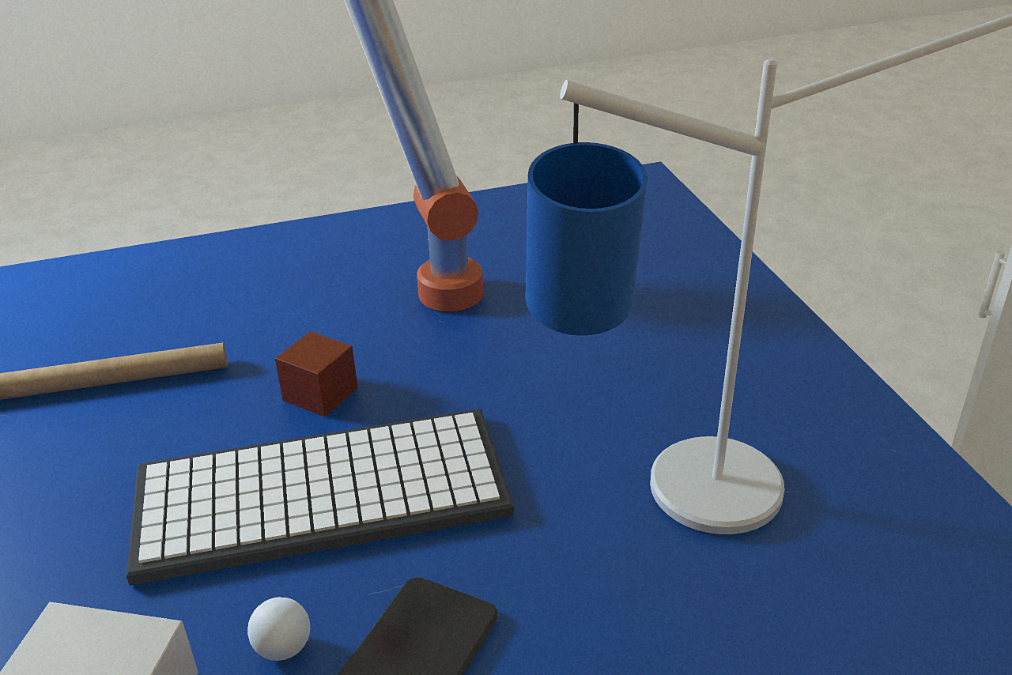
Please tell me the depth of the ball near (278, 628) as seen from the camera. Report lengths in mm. Looks like 695 millimetres.
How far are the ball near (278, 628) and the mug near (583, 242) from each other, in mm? Roughly 335 millimetres in a straight line.
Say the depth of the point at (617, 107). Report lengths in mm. The camera is 642 millimetres from the point at (617, 107).
